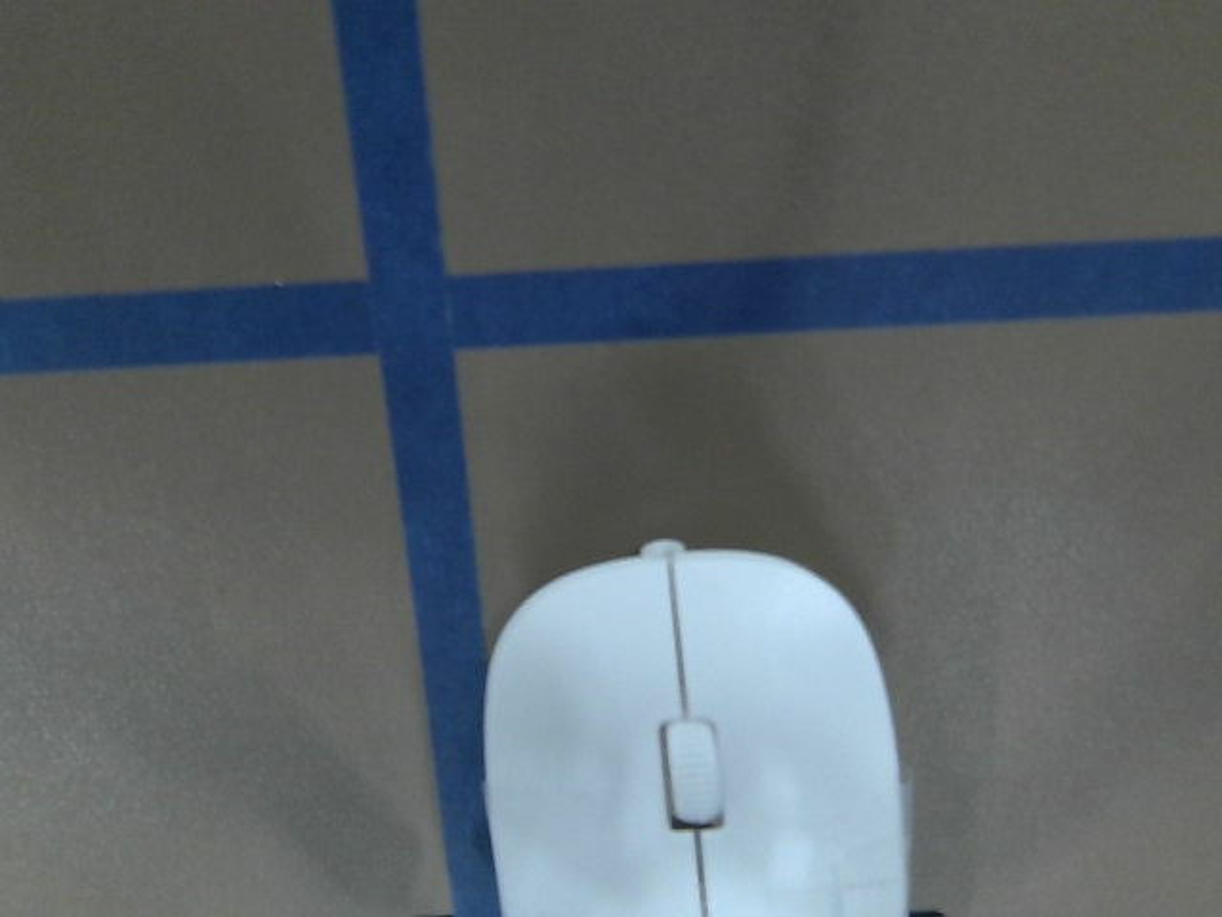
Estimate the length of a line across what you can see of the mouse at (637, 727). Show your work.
Actual size ≈ 5.7 cm
Edge pixels: (484, 727), (892, 727)
Size in pixels = 892 - 484 = 408 px
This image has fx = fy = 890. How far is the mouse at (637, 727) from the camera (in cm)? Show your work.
Distance from the camera = focal length · actual size / size in pixels = 890 · 5.7 / 408 = 12.4 cm
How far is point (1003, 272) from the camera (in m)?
0.119
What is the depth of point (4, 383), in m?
0.121
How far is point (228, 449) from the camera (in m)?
0.125
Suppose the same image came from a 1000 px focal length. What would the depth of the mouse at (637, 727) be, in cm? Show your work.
Distance from the camera = focal length · actual size / size in pixels = 1000 · 5.7 / 408 = 14.0 cm
